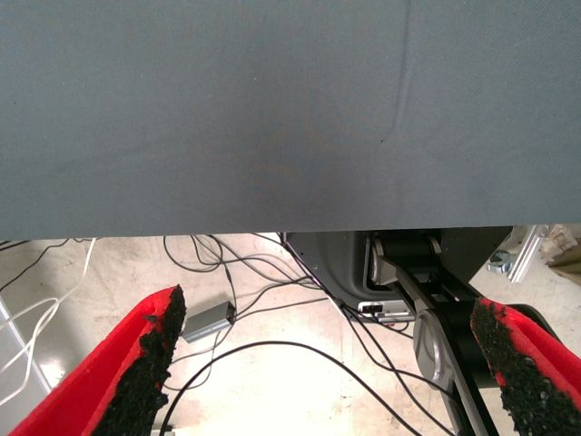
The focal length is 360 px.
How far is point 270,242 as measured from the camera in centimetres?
133.9

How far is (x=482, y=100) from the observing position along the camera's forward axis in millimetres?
218

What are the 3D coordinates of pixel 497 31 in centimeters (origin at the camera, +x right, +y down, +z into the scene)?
(11.5, -10.9, 20.1)

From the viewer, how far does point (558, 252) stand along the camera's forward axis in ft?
4.414

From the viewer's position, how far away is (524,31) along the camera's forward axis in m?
0.201

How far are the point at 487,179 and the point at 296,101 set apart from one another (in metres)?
0.142

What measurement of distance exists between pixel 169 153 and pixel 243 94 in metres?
0.060

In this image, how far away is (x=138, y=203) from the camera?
0.238 m

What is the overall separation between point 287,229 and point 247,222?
2.9 centimetres

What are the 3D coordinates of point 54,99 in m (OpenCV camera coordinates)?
(-0.142, -0.072, 0.206)

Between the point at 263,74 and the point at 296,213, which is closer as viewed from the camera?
the point at 263,74

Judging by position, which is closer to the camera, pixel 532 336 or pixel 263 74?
pixel 532 336

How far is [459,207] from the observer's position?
0.252m

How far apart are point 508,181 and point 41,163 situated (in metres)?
0.310

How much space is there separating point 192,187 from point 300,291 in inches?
49.10

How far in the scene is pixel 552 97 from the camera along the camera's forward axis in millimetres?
219

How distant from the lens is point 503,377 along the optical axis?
8.1 centimetres

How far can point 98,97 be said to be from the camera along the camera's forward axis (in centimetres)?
20.6

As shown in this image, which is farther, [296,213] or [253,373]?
[253,373]

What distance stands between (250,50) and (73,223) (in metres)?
0.167

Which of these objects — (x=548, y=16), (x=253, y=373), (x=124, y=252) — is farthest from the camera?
(x=253, y=373)

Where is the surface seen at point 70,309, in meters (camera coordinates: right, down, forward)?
(-0.924, 0.354, 1.433)

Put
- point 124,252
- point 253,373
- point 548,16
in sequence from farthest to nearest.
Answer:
point 253,373 → point 124,252 → point 548,16
